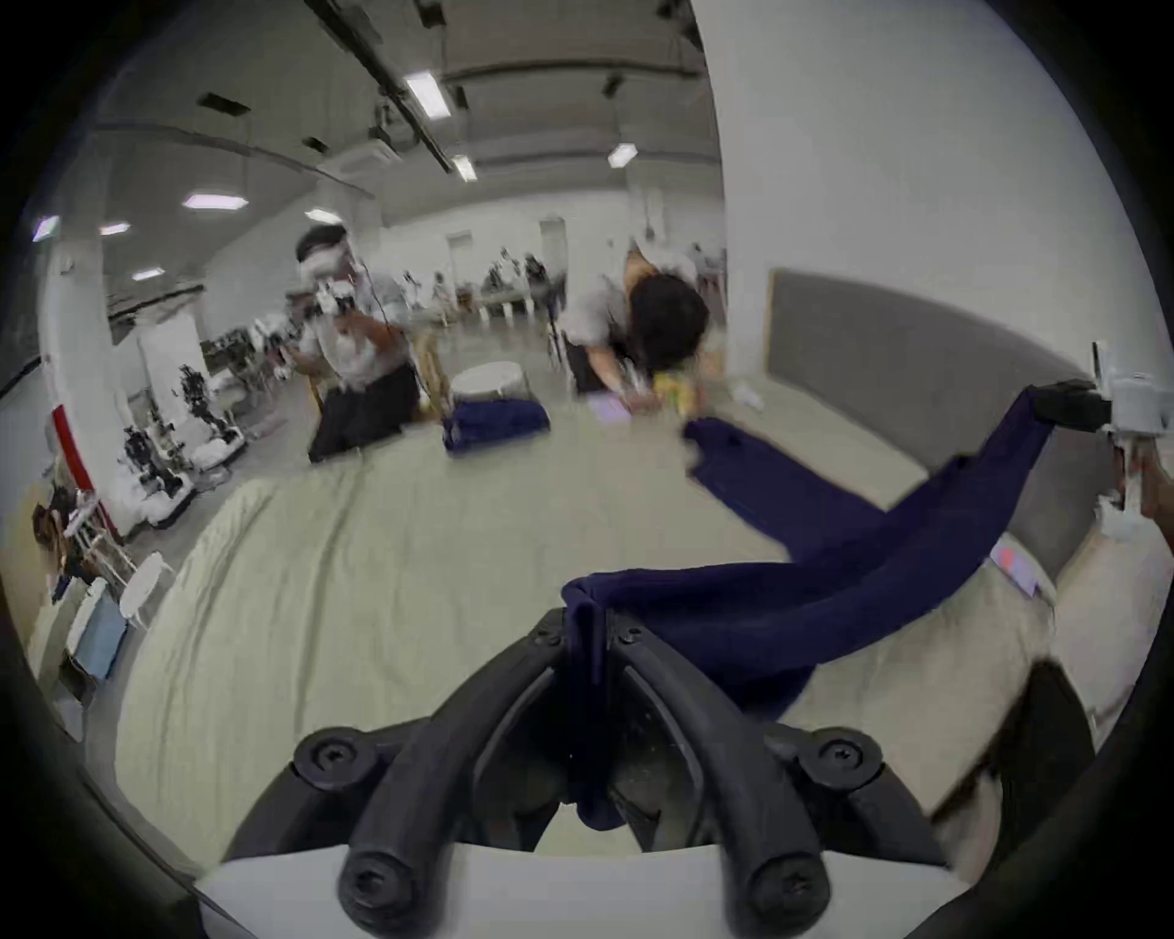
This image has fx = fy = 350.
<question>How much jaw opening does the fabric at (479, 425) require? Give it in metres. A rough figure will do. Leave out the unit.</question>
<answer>0.11</answer>
